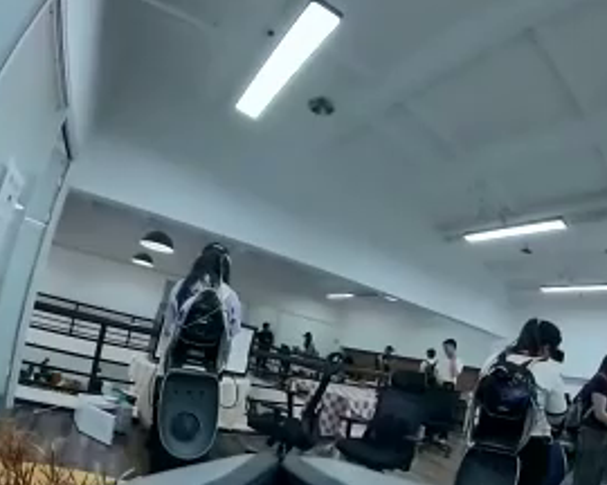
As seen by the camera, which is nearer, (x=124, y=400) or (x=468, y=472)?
(x=468, y=472)

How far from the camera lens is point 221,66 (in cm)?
325.3

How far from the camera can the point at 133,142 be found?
10.935 feet

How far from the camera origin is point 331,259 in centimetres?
453.5

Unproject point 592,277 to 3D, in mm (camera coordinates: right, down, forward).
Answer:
(5368, 460, 5312)

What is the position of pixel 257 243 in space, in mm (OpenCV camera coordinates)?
(-537, 7, 3955)

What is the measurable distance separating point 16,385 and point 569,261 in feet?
27.238

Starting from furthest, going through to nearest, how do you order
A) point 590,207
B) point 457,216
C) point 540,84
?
point 457,216
point 590,207
point 540,84

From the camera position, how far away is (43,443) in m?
1.815

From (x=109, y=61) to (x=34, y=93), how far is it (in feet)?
5.082

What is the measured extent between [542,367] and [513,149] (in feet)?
10.101

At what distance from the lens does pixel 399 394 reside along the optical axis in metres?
2.770

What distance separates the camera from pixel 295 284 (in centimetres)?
558.5

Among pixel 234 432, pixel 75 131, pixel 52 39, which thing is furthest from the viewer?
pixel 234 432

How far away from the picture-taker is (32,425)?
201.6 centimetres

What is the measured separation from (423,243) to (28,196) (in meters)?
5.370

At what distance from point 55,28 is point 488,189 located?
16.169 feet

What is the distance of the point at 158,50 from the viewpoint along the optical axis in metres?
3.063

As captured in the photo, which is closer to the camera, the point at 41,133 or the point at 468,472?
the point at 468,472

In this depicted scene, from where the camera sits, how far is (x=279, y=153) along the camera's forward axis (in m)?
4.308

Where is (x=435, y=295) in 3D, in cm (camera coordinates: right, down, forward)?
(226.7, 86.5, 561.6)

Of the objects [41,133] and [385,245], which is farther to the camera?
[385,245]

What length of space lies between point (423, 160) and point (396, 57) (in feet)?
5.220
